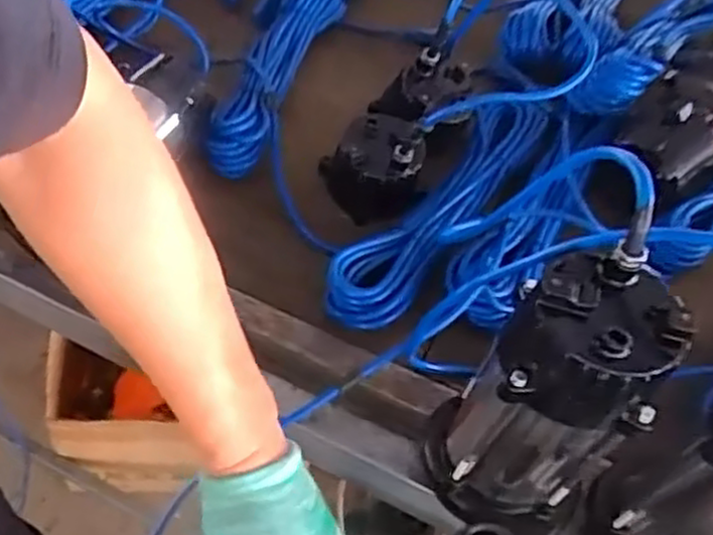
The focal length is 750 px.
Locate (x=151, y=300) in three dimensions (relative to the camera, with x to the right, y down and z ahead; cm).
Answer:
(-11.2, 1.8, 38.8)

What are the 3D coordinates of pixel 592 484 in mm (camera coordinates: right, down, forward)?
(186, 179, 633)

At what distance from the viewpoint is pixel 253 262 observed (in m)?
0.733

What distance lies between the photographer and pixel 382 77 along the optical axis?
3.005ft

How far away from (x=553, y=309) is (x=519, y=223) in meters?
0.299

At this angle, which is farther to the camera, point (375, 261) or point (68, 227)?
point (375, 261)

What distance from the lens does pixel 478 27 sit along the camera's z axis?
991 millimetres

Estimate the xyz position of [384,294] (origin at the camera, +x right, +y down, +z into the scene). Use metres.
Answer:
(0.020, 0.027, 0.687)

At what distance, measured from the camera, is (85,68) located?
1.136ft

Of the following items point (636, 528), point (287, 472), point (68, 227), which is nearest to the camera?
point (68, 227)

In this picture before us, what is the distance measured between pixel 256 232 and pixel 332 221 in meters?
0.088

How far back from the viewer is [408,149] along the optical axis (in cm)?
74.4

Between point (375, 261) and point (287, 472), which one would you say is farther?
point (375, 261)

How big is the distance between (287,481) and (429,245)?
347 millimetres

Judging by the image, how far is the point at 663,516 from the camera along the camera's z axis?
54.8cm

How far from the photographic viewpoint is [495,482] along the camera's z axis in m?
0.580

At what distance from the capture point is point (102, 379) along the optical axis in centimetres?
137.4

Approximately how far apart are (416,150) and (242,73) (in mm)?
253

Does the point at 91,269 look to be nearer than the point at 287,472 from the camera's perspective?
Yes

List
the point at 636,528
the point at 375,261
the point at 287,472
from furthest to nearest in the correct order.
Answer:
the point at 375,261 > the point at 636,528 > the point at 287,472

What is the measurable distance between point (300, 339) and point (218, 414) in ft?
0.880

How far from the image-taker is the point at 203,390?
41.9 centimetres

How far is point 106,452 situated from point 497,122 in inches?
31.63
